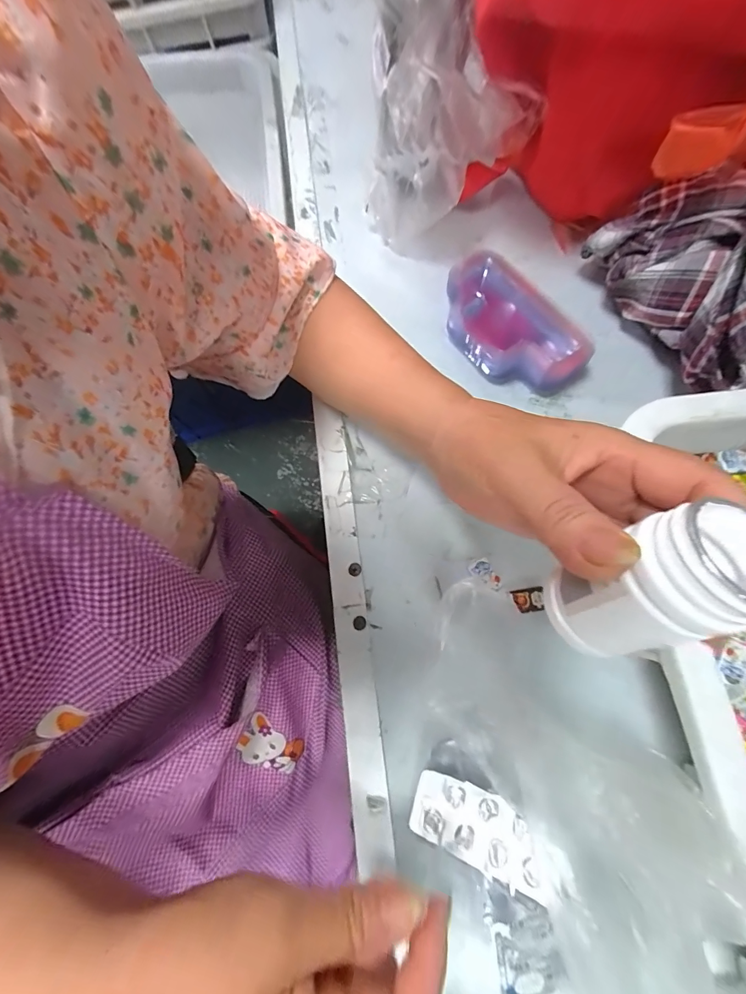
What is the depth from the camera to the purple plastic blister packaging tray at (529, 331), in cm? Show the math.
Edges: (449, 272), (569, 384)
True span parallel to the image plane ~ 14.1 cm
Span in the image = sqrt((569 - 449)**2 + (384 - 272)**2) = 164 px
Focal length ~ 370 px
Distance = focal length * true span / span in the image = 370 * 14.1 / 164 = 31.8 cm
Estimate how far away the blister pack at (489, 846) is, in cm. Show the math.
Edges: (412, 805), (550, 892)
True span parallel to the image plane ~ 9.6 cm
Span in the image = sqrt((550 - 412)**2 + (892 - 805)**2) = 163 px
Distance = focal length * true span / span in the image = 370 * 9.6 / 163 = 21.8 cm
